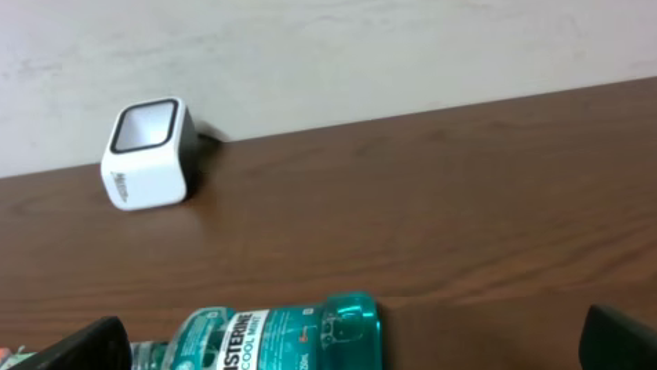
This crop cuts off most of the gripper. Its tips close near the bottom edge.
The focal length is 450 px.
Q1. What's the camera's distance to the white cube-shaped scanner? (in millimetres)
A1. 470 mm.

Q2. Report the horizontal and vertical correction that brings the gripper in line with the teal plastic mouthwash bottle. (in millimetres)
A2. 35 mm left and 119 mm down.

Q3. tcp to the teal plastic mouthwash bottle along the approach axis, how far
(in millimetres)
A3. 117 mm.

